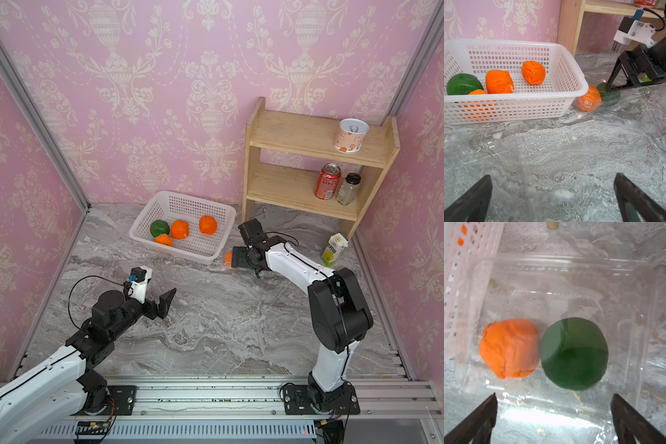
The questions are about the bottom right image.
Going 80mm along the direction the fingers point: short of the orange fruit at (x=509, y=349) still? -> No.
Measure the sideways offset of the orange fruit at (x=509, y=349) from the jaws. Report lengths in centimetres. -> Left by 4.7cm.
